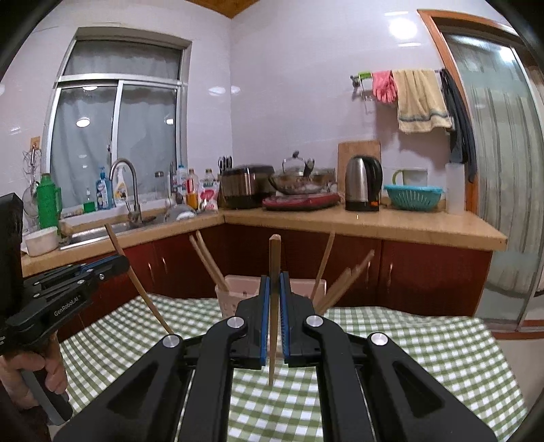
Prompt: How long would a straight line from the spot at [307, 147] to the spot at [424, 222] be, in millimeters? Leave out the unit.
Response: 939

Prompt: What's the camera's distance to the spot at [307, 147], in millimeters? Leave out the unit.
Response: 1287

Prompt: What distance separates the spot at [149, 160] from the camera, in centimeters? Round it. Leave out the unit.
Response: 135

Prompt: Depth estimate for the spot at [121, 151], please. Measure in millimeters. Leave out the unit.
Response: 1151

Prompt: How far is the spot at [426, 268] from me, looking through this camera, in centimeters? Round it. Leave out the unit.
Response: 49

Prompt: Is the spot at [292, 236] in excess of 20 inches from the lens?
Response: yes

